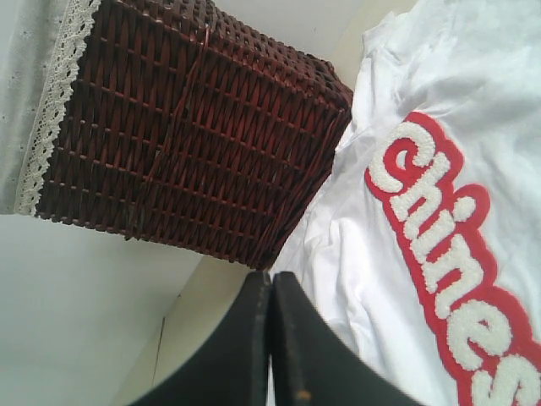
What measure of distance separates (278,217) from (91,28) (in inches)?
12.45

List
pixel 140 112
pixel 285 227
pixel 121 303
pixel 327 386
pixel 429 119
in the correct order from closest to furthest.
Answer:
pixel 327 386
pixel 429 119
pixel 140 112
pixel 285 227
pixel 121 303

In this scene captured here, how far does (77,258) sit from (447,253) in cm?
89.5

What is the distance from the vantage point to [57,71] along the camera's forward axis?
1.369 feet

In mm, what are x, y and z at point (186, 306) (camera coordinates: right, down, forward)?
(-197, 286, 1002)

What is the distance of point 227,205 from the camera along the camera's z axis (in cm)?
54.6

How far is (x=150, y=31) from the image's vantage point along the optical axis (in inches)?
16.55

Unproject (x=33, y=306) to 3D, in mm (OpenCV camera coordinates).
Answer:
(-588, 298, 1051)

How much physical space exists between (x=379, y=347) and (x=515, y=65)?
9.21 inches

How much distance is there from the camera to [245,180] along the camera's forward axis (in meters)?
0.53

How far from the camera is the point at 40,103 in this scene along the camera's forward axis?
43.1 cm

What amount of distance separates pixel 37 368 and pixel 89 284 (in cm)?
38.3

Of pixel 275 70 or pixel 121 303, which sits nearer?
pixel 275 70

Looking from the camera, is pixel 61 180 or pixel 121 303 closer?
pixel 61 180

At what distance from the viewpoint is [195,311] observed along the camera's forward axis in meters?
0.91

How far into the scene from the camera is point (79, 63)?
0.42 metres

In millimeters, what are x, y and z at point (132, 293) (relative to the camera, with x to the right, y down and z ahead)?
(-350, 272, 1075)

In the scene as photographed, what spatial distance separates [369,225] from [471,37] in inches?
7.35

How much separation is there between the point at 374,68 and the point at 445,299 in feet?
0.92

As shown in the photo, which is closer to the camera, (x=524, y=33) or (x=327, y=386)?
(x=327, y=386)

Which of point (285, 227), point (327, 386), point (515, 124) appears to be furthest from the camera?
point (285, 227)

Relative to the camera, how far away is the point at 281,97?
48.1cm

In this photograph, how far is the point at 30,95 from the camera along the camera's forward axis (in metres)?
0.42
